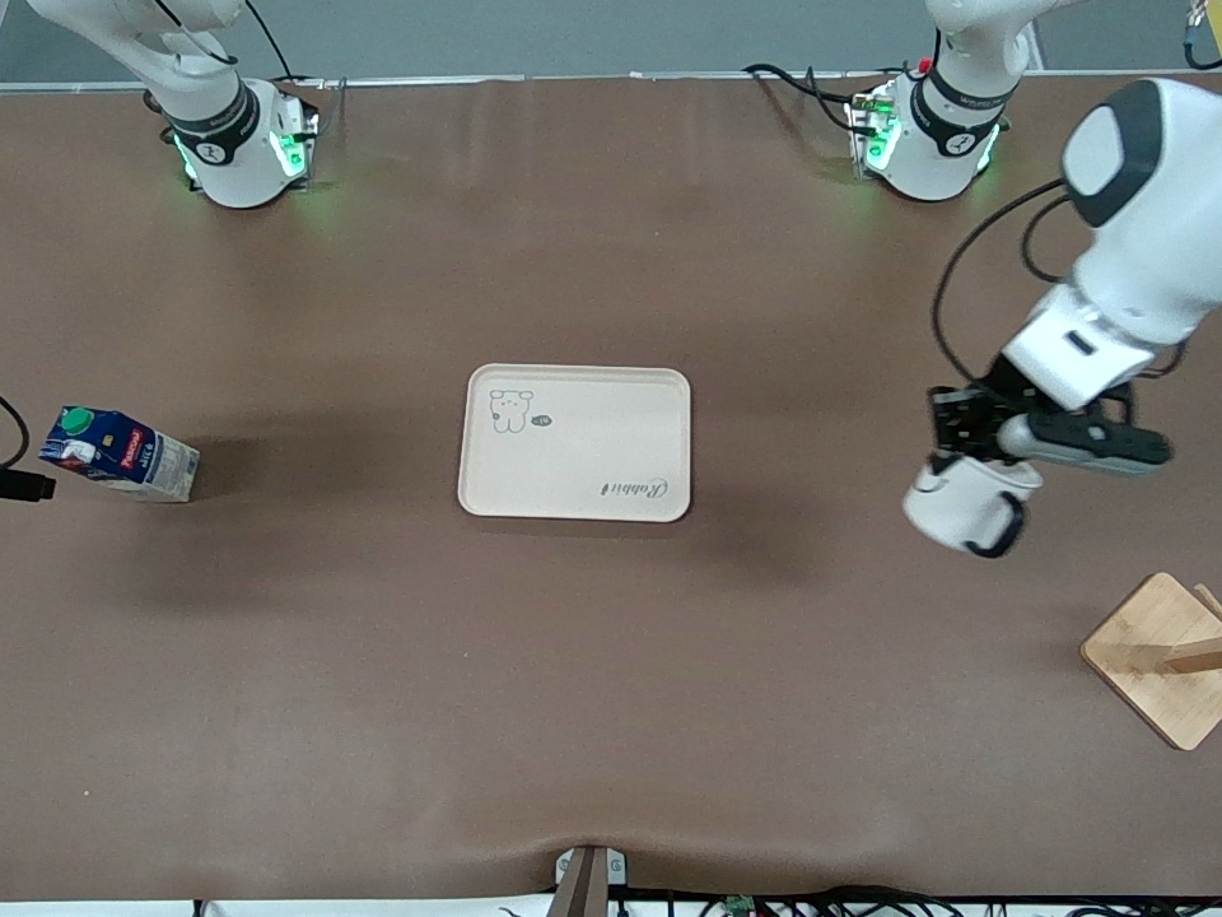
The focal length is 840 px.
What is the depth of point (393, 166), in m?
1.29
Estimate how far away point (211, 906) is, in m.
0.95
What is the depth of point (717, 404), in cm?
115.6
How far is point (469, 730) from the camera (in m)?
1.01
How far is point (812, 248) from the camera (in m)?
1.24
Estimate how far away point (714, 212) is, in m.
1.27
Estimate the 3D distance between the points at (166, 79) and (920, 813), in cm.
127.5
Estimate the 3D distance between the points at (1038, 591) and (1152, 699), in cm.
16.8
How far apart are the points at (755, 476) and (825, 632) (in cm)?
21.7
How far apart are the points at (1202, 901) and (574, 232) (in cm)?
111.8
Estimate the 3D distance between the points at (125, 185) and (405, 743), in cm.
96.0
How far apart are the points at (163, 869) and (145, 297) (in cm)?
77.5
